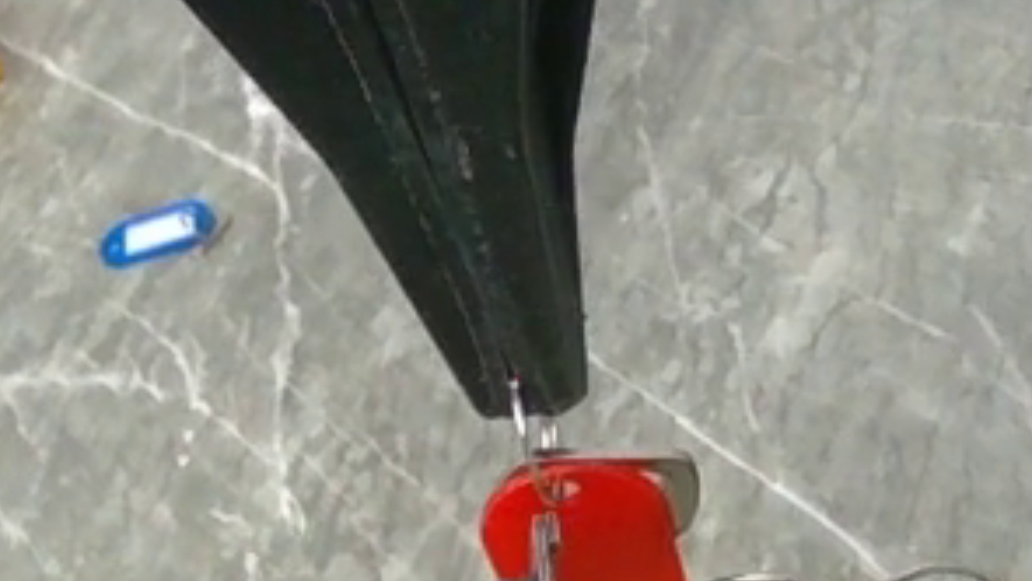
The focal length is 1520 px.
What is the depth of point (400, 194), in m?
0.139
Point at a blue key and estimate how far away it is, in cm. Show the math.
Position in the image: (152, 239)
Endpoints: (99, 253), (216, 216)
Size in the image = sqrt((216 - 99)**2 + (253 - 216)**2) = 123 px
True size ~ 5.0 cm
Depth = focal length * true size / size in the image = 1520 * 5.0 / 123 = 61.8 cm
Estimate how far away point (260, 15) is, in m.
0.125
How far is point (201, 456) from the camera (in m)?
0.536
